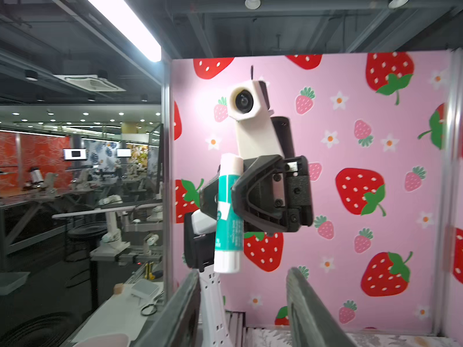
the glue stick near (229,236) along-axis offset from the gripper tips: 4.4 centimeters
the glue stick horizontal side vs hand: Left
